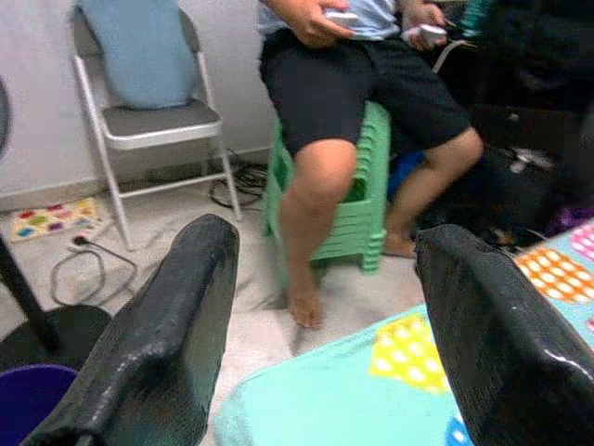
**Does the spot at pixel 360,426 lie farther from the camera than the spot at pixel 547,27?
A) No
B) Yes**
A) No

**From the viewpoint of this shot, is the spot at pixel 279,186 under 70 cm away?
A) No
B) Yes**
A) No

**Which has the larger distance to the camera, the spot at pixel 325,393 or the spot at pixel 86,20?
A) the spot at pixel 325,393
B) the spot at pixel 86,20**
B) the spot at pixel 86,20

**what depth is the spot at pixel 561,298 at
A) 36.6 cm
B) 153.0 cm
C) 59.0 cm
D) 95.0 cm**
C) 59.0 cm

**What depth would a depth sensor at the camera report for the spot at pixel 74,286?
A) 114.5 cm
B) 57.9 cm
C) 161.0 cm
D) 81.5 cm**
A) 114.5 cm

**How far does the spot at pixel 279,186 sit from the spot at pixel 74,286?
A) 45.9 cm
B) 68.9 cm**
B) 68.9 cm

